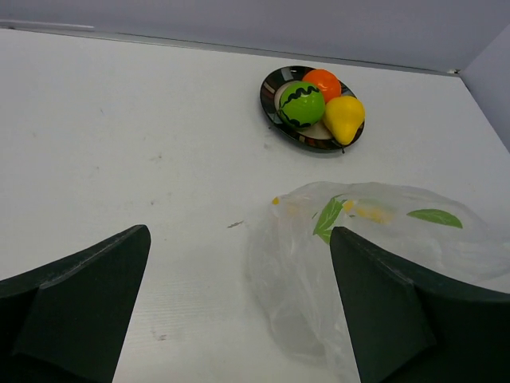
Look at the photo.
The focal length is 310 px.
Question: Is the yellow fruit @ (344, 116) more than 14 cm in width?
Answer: no

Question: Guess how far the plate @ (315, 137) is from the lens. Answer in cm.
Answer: 58.5 cm

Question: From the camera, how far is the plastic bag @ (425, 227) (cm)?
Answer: 56.0 cm

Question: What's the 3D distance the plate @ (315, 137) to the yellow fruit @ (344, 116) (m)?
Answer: 0.063 m

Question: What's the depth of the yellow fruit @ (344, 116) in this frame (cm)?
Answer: 55.9 cm

